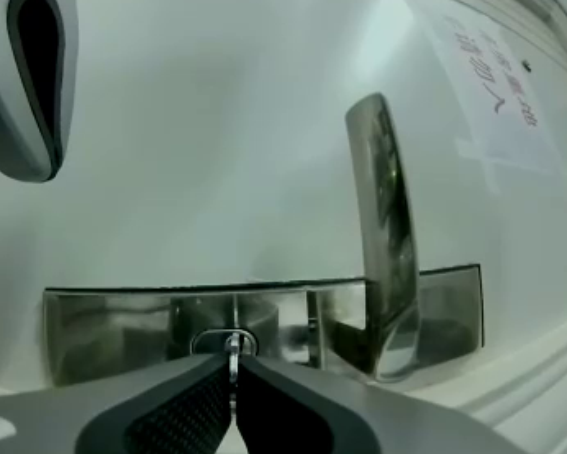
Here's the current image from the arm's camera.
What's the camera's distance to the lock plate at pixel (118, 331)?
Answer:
approx. 12.1 centimetres
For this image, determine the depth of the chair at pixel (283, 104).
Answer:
I don't see any chair in this image.
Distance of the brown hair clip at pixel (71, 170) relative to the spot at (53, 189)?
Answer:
I don't see the brown hair clip anywhere in the frame.
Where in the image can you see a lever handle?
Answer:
(376, 230)
